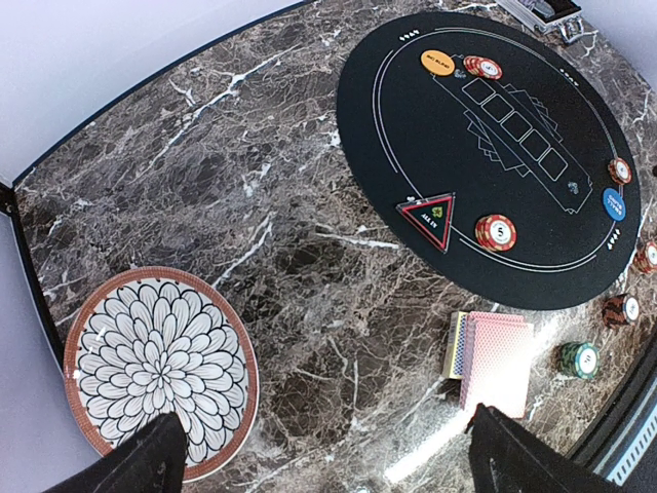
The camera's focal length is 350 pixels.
Is the patterned plate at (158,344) located at the right of the gripper, in this picture?
Answer: no
How far does the hand have to reach forward to get level with the patterned plate?
Answer: 0.184 meters
